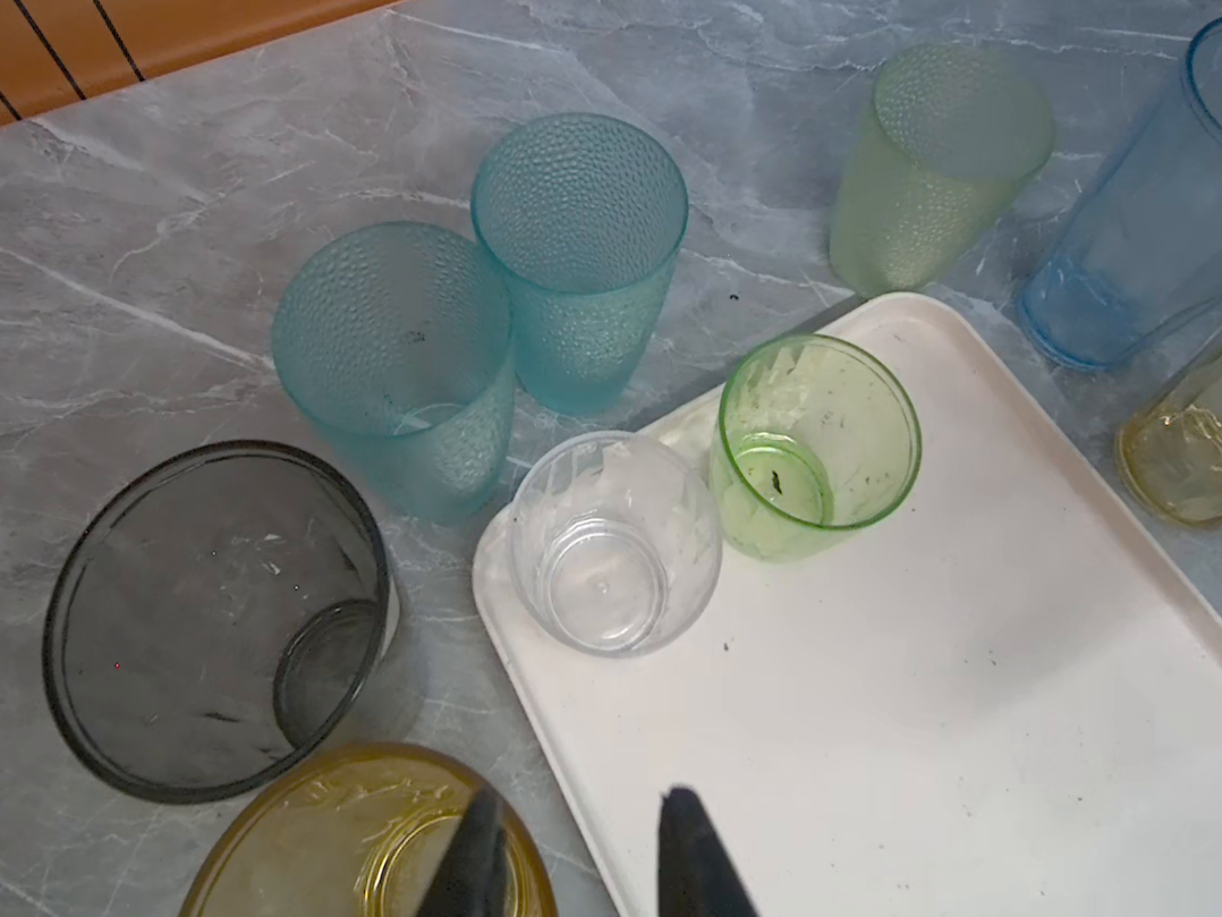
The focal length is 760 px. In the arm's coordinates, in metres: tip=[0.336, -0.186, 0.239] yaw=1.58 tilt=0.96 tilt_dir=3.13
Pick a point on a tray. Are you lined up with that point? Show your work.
Tray: pixel (1069, 886)
Where the gripper would land, going straight down: (561, 838)
Gap right in the picture ≈ 0.194 m
Gap up in the picture ≈ -0.017 m
Picture right, in the arm's axes = (cos(yaw), sin(yaw)) = (cos(1.58), sin(1.58)) = (-0.009, 1.000)
Picture up, in the arm's axes = (-sin(yaw), cos(yaw)) = (-1.000, -0.009)
Move = gap right * picture right + gap up * picture up = 0.194 * (-0.009, 1.000) + (-0.017) * (-1.000, -0.009) = (0.015, 0.194) m
Target = tip + move = (0.336, -0.186) + (0.015, 0.194) = (0.351, 0.008) m
Distance to move = sqrt(0.015^2 + 0.194^2) = 0.195 m
Lined up (within 0.02 m)? 0.195 >= 0.02, so no
